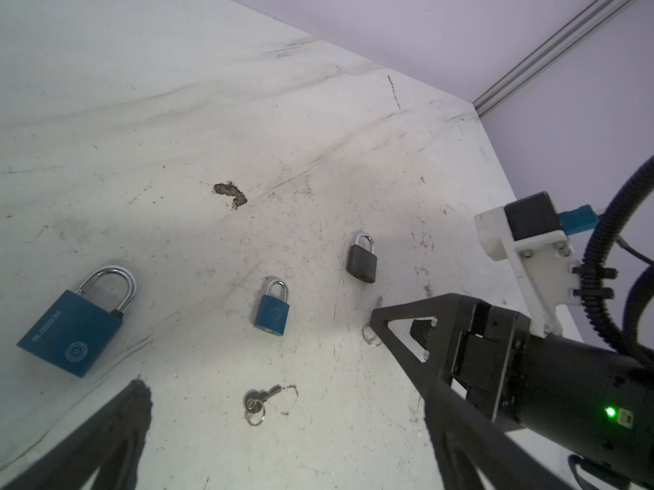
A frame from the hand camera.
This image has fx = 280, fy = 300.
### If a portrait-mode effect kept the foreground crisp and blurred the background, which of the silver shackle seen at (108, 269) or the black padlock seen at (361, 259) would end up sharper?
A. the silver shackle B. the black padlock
A.

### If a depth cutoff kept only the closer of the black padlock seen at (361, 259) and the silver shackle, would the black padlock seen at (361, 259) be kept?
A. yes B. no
B.

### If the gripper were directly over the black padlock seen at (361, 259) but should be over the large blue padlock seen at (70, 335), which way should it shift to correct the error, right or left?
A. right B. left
B.

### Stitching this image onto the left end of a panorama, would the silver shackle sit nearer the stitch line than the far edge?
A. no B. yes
A.

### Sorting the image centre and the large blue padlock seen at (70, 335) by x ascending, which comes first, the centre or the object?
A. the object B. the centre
A.

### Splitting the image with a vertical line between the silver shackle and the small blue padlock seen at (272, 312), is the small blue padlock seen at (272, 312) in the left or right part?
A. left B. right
B.

